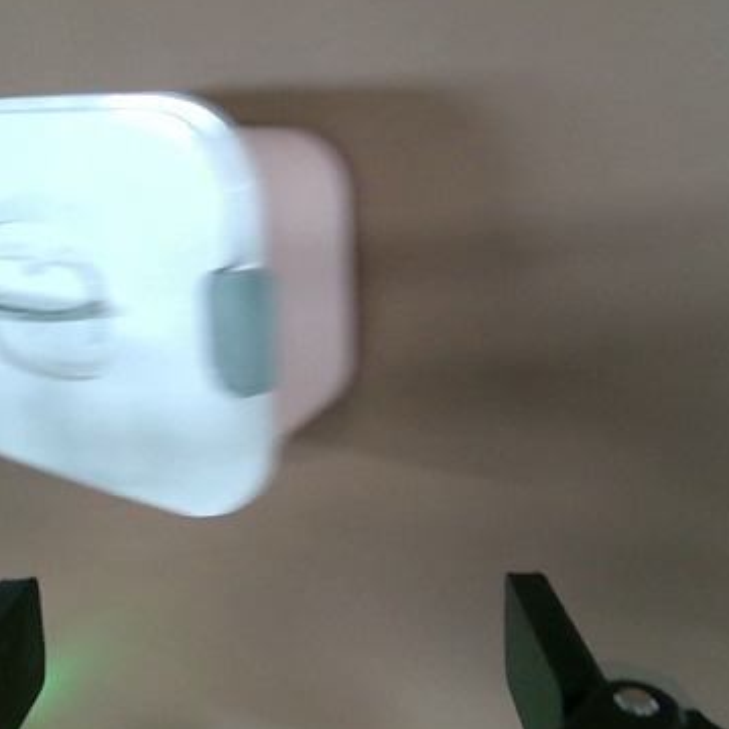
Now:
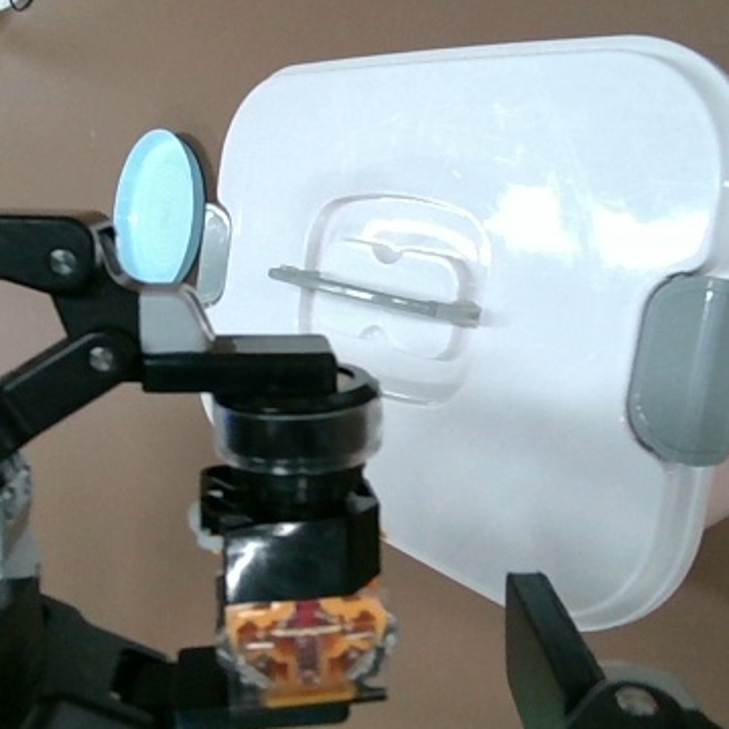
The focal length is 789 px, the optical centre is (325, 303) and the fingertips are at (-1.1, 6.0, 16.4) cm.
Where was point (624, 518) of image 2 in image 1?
[225, 439]
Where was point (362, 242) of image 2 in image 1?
[13, 258]
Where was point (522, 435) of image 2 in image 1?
[158, 392]
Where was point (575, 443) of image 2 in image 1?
[188, 393]
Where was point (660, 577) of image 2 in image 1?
[256, 470]
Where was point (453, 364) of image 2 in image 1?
[104, 346]
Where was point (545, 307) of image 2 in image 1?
[149, 299]
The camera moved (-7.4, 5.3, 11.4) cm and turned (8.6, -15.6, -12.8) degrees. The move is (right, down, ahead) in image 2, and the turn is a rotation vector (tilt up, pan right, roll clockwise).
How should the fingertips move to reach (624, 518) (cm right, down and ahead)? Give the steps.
Match in image 1: (225, 439)
Lens distortion: small
Corrected for the turn = (225, 439) rotated by (-8.6, 15.6, 12.8) degrees = (398, 562)
Shift in x = 398 - 624 = -226 px
Pixels from centre = 398 - 325 = 73 px
Depth = (focal length * move right - pixels from centre * move ahead) / shift = (789 * (-7.4) - 73 * 11.4) / (-226) = (-5838.6 - 832.2) / (-226) = -6670.8 / (-226) = 29.5 cm
Right of the camera = (x - centre x) * depth / focal length = (624 - 325) * 29.5 / 789 = 11.2 cm
Down from the camera = (y - centre y) * depth / focal length = (518 - 303) * 29.5 / 789 = 8.0 cm
Offset = (right, down, depth) - fingertips = (11.2, 8.0, 29.5) - (-1.1, 6.0, 16.4) = (12.3, 2.0, 13.1) cm
Would the fingertips close on that exact spot? no
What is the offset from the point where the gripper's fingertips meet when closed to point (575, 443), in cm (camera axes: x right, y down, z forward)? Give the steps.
Match in image 1: (188, 393)
Lens distortion: small
Corrected for the turn = (188, 393) rotated by (-8.6, 15.6, 12.8) degrees = (372, 504)
Shift in x = 372 - 575 = -203 px
Pixels from centre = 372 - 325 = 47 px
Depth = (focal length * move right - pixels from centre * move ahead) / shift = (789 * (-7.4) - 47 * 11.4) / (-203) = (-5838.6 - 535.8) / (-203) = -6374.4 / (-203) = 31.4 cm
Right of the camera = (x - centre x) * depth / focal length = (575 - 325) * 31.4 / 789 = 9.9 cm
Down from the camera = (y - centre y) * depth / focal length = (443 - 303) * 31.4 / 789 = 5.6 cm
Offset = (right, down, depth) - fingertips = (9.9, 5.6, 31.4) - (-1.1, 6.0, 16.4) = (11.0, -0.4, 15.0) cm
Would the fingertips close on that exact spot? no
